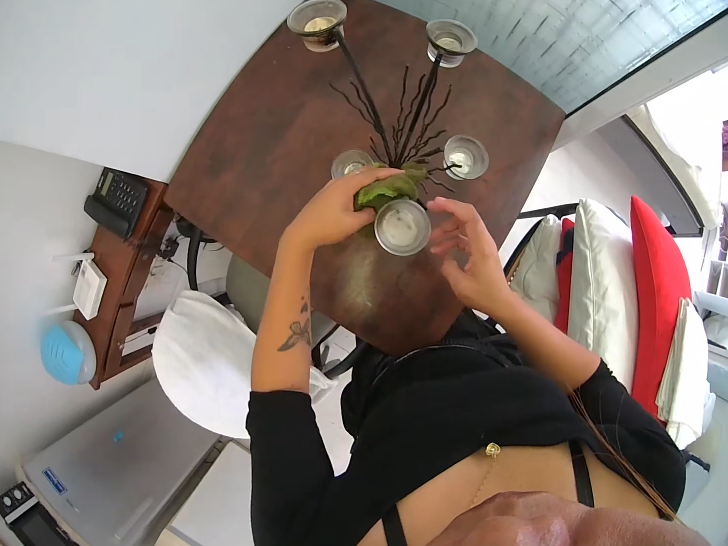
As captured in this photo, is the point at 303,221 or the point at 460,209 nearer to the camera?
the point at 460,209

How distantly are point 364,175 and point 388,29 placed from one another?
54.6 cm

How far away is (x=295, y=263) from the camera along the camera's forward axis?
33.6cm

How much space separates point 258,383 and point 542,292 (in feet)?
2.503

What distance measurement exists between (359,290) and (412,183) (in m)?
0.341

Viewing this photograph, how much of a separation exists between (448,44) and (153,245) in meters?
0.833

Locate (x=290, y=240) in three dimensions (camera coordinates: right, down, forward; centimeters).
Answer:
(-8.1, -3.6, 33.5)

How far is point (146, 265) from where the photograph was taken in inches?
28.02

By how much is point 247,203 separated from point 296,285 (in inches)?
14.06

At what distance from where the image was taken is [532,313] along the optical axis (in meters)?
0.317

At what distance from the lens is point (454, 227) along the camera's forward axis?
13.74 inches

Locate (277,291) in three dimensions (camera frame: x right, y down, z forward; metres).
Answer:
(-0.100, 0.022, 0.346)

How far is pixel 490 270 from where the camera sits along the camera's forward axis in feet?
1.003

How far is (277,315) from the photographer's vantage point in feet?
1.129

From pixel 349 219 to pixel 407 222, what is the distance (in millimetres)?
71

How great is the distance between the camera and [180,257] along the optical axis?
1127 millimetres

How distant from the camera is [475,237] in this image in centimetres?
30.0

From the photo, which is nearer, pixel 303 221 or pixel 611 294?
pixel 303 221

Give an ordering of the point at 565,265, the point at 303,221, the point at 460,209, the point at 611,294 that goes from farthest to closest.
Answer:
the point at 565,265
the point at 611,294
the point at 303,221
the point at 460,209

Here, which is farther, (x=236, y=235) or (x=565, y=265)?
(x=565, y=265)

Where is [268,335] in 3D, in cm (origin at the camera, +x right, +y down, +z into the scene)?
(-11.3, 7.4, 34.7)

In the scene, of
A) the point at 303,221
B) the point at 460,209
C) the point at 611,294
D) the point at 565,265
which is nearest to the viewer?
the point at 460,209

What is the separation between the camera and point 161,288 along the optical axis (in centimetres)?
112.9
